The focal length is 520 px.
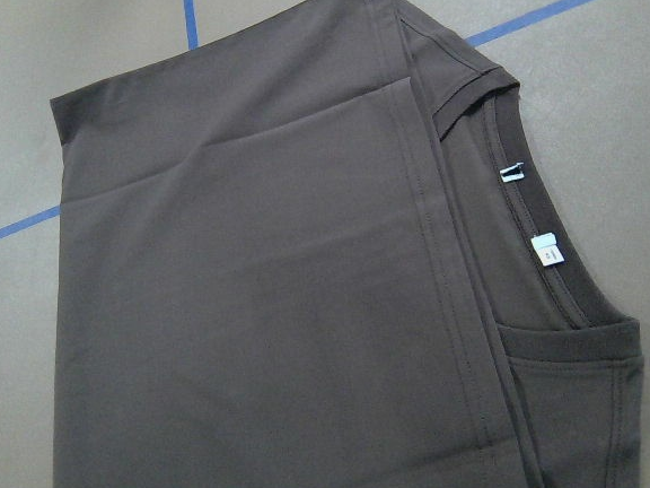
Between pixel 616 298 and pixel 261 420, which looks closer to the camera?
pixel 616 298

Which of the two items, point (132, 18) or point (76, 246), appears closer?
point (76, 246)

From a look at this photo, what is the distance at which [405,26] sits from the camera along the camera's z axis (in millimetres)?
398

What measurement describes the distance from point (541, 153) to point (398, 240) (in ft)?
0.342

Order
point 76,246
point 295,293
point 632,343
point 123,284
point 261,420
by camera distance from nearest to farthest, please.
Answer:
point 632,343 → point 261,420 → point 295,293 → point 123,284 → point 76,246

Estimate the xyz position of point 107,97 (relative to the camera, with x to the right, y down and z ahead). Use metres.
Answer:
(-0.201, -0.135, 0.489)

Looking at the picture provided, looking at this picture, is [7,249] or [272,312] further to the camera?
[7,249]

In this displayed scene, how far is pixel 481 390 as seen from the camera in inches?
11.35

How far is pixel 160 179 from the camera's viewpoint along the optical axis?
43.2cm

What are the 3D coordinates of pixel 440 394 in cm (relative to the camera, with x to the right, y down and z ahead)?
(6.6, 8.6, 29.5)

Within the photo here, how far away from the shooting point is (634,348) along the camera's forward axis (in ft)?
0.872

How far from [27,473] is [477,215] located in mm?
365

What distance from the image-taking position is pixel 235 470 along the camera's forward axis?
324mm

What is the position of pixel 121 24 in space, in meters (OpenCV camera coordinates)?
(-0.203, -0.220, 0.527)

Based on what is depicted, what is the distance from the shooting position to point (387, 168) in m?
0.359

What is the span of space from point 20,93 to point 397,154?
1.383ft

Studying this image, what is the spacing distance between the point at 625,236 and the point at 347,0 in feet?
0.929

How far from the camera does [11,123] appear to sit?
21.06 inches

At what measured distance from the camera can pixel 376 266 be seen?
1.107 feet

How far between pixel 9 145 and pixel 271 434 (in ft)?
1.329

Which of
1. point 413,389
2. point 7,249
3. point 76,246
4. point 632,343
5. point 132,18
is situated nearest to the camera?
point 632,343

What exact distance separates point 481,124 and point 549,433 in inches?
7.67

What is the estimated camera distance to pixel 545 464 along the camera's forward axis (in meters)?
0.265
